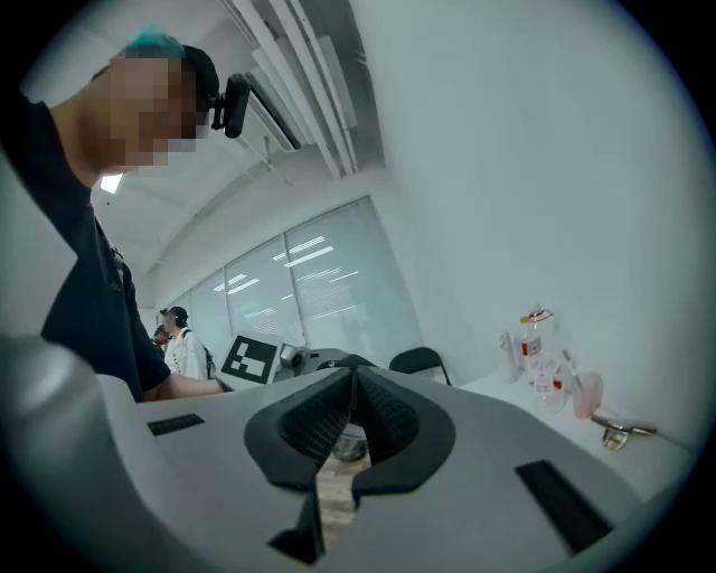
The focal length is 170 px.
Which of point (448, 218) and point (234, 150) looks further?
point (234, 150)

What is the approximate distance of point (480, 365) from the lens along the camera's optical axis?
80.3 centimetres

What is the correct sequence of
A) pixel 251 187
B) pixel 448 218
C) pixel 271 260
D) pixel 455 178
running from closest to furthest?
pixel 455 178, pixel 448 218, pixel 271 260, pixel 251 187

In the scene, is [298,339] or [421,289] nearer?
[421,289]

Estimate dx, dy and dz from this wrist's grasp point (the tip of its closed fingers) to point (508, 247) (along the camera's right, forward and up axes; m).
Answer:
(0.518, 0.336, 0.172)

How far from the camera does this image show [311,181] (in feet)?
6.511

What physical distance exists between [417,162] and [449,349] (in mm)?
1444

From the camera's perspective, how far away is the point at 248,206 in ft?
7.278

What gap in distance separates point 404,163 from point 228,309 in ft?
8.757

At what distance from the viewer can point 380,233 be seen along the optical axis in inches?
65.94

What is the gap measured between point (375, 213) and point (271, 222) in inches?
53.48

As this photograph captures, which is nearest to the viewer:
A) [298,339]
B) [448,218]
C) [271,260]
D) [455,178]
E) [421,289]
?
[455,178]

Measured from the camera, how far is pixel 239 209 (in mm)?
2263

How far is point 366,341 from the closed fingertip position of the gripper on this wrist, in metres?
1.527

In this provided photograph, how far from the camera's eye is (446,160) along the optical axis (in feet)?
1.967

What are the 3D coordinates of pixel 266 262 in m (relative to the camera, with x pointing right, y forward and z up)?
(-1.099, 1.979, 0.266)

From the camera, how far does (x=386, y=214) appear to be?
1663mm

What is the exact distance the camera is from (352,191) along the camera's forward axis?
5.948 ft

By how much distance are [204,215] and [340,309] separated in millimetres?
3266

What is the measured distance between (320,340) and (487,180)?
1.728 metres

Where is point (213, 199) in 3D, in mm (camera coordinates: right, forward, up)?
(-2504, 2300, 1488)

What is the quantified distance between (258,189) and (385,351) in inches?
111.57

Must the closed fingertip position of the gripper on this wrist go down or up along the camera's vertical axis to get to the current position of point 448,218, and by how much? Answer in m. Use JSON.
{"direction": "up", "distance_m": 0.405}

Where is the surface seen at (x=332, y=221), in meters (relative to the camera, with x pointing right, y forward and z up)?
(-0.245, 1.839, 0.708)

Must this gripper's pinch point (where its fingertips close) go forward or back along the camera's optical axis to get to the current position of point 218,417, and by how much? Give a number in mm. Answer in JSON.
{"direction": "back", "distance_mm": 61}

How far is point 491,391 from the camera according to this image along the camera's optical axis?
47.5 cm

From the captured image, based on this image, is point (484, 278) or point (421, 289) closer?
point (484, 278)
